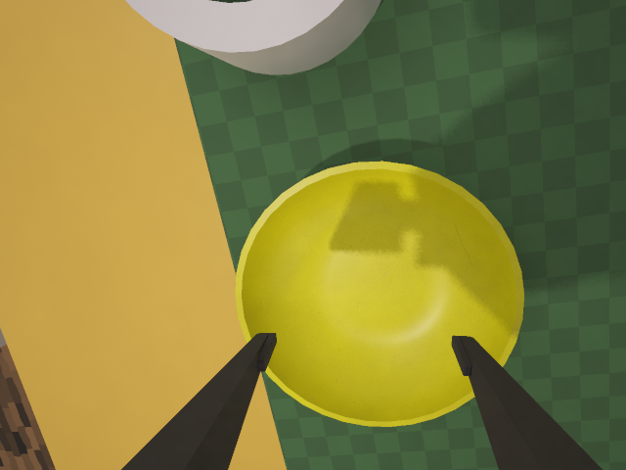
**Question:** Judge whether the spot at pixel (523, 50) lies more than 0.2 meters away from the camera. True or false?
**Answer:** false

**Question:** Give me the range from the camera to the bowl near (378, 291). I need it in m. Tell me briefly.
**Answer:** 0.188 meters or so.

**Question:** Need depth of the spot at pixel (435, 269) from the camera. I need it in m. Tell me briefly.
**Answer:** Roughly 0.179 meters.

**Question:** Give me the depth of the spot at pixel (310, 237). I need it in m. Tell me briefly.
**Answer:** Approximately 0.184 meters.

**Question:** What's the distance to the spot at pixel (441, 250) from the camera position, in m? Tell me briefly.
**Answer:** I'd estimate 0.174 meters.

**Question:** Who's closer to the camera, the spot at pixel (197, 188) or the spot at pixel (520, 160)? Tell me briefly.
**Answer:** the spot at pixel (520, 160)

